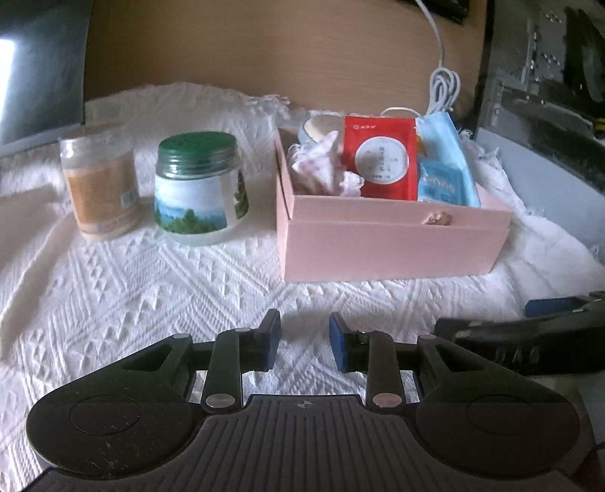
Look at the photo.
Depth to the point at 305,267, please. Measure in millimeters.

Roughly 190 mm

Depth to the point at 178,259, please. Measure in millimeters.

Roughly 209 mm

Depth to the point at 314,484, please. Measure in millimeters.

Roughly 37 mm

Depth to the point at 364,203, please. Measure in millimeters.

Roughly 170 mm

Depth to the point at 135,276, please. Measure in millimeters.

Roughly 187 mm

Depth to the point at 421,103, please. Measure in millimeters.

Roughly 402 mm

